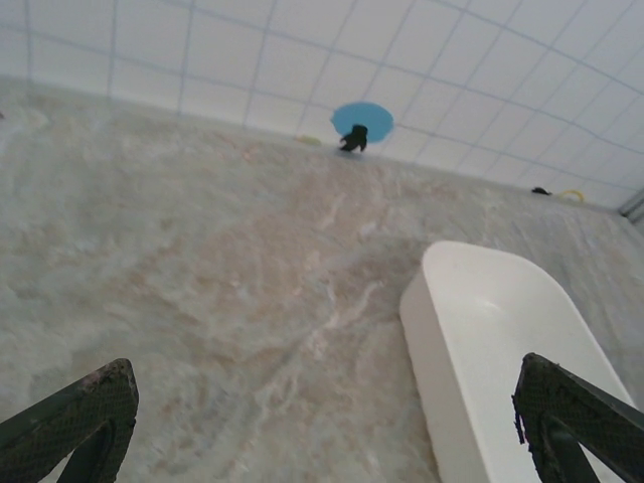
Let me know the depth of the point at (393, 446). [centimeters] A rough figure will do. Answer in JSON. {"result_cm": 28}
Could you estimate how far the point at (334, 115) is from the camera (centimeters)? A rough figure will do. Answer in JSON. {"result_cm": 52}
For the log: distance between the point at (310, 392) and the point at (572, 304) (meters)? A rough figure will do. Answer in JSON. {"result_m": 0.26}
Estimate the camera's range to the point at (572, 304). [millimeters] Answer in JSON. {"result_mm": 363}
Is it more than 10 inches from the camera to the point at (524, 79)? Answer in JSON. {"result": true}
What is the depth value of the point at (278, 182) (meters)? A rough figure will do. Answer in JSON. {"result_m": 0.43}
